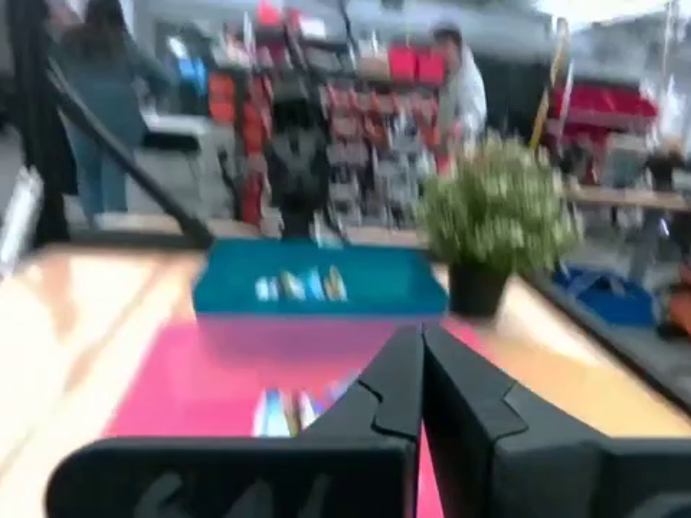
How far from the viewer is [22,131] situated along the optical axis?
649mm

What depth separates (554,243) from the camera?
483 mm

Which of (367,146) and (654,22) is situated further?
(654,22)

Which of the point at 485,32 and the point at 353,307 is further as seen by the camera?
the point at 485,32

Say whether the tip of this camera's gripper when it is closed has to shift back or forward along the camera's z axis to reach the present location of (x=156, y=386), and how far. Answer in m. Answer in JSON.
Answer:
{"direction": "forward", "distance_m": 0.224}

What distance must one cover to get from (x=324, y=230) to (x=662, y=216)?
2894 millimetres

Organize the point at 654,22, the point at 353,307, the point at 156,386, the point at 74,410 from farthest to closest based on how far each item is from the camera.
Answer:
the point at 654,22
the point at 353,307
the point at 74,410
the point at 156,386

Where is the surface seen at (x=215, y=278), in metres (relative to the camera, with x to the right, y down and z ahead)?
(-0.143, 0.022, 0.526)

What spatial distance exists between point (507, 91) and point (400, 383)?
13.603 ft

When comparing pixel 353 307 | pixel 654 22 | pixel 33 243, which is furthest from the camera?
pixel 654 22

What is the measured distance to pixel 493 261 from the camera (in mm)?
498

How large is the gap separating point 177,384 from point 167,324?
52 millimetres

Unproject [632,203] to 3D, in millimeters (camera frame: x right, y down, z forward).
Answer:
(1509, -291, 2352)

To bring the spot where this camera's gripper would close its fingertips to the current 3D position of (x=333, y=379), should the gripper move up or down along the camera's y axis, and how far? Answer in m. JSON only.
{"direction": "down", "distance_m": 0.085}

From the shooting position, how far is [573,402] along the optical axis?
0.419m

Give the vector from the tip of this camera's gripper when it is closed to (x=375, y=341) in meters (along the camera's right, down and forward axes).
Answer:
(0.009, 0.052, 0.293)

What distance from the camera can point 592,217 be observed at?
3500 mm

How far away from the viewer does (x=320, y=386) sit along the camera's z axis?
0.405 metres

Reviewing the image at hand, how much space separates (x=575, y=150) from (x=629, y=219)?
1060 millimetres

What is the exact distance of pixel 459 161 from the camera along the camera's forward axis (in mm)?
520

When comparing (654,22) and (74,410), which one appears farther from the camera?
(654,22)

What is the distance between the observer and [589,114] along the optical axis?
349.0 cm

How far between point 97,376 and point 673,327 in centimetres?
274.4

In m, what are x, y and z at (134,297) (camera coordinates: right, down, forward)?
(-0.245, 0.045, 0.558)

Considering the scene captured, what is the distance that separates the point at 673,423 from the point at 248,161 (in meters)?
0.512

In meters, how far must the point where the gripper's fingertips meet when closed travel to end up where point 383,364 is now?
0.029

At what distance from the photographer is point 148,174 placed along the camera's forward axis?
2.243ft
